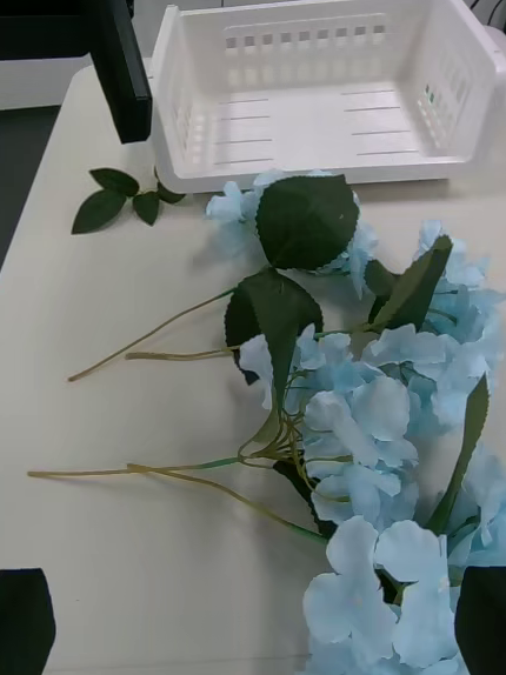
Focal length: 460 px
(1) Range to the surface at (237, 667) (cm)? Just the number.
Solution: 27.4
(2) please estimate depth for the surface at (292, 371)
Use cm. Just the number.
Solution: 32.3
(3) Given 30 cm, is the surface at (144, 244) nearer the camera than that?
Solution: no
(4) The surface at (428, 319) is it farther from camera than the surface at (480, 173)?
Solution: no
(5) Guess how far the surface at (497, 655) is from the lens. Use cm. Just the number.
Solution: 8.0
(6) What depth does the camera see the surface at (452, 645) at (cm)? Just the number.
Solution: 20.6
